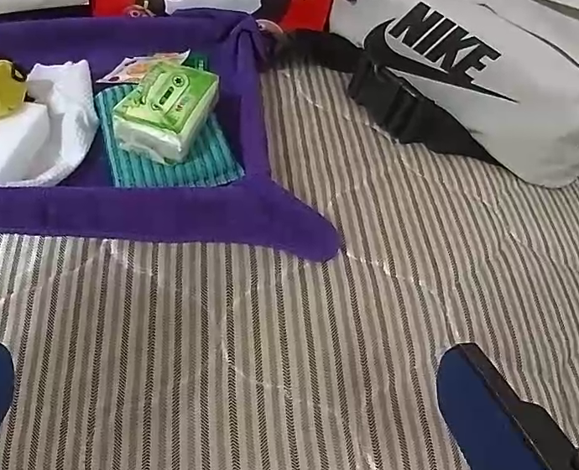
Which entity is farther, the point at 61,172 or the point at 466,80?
the point at 466,80

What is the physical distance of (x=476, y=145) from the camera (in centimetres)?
42.5

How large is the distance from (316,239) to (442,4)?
221mm

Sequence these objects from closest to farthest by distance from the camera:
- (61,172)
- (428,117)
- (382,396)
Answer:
(382,396) < (61,172) < (428,117)

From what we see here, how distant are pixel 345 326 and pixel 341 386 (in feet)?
0.132

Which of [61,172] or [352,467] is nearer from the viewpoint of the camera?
[352,467]

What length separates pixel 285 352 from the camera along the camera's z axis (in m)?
0.305

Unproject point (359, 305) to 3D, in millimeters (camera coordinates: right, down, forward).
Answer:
(46, 45, 330)

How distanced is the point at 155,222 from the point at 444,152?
252mm

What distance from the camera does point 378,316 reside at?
0.327 m

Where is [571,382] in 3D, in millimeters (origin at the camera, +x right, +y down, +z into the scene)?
(200, 105, 316)

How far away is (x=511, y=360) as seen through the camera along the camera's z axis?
0.322 m

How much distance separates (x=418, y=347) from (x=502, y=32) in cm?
24.6

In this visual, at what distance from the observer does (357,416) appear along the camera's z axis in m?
0.288

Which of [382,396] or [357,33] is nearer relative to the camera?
[382,396]

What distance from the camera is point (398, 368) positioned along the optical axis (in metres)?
0.308

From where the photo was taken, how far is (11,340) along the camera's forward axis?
27.9 cm

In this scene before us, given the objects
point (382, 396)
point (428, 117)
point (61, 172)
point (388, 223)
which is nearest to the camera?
point (382, 396)

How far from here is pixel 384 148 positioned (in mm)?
421

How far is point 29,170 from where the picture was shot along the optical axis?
323 mm

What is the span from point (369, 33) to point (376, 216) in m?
0.172

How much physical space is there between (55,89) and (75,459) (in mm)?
284

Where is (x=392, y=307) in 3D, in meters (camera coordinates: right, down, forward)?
(0.068, 0.048, 0.333)
